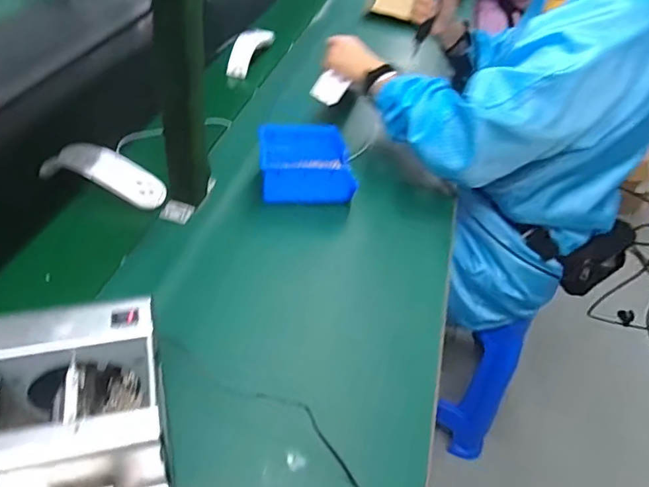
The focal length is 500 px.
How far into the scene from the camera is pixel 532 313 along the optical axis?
1.013 metres

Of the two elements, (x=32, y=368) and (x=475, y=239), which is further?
(x=475, y=239)

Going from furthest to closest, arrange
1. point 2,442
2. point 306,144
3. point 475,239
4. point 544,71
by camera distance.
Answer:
point 475,239 > point 306,144 > point 544,71 > point 2,442

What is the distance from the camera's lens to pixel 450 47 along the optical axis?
1.008m

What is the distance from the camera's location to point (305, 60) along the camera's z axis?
1121mm

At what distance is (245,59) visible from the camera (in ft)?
3.313

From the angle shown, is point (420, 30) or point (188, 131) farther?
point (420, 30)

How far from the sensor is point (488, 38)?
1.041m

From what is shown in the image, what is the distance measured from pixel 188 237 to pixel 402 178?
35.6 centimetres

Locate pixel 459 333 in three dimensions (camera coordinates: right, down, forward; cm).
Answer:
(36.1, 24.5, 146.4)

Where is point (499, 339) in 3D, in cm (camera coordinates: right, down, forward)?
(35.1, 19.4, 110.1)

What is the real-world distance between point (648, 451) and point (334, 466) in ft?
4.496

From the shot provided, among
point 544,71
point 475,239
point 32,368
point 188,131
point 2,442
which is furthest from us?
point 475,239

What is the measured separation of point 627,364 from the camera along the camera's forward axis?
1.604 metres

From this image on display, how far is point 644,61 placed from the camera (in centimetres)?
68.0

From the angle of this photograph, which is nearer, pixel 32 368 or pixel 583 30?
pixel 32 368

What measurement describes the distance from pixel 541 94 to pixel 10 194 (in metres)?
1.272

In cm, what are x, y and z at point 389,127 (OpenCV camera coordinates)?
(9.4, -17.5, 76.8)

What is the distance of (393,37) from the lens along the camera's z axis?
1.276 meters

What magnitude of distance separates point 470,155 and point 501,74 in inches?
4.39

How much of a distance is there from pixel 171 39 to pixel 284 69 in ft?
1.953

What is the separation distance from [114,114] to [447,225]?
1.133m

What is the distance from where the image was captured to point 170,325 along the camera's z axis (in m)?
0.520
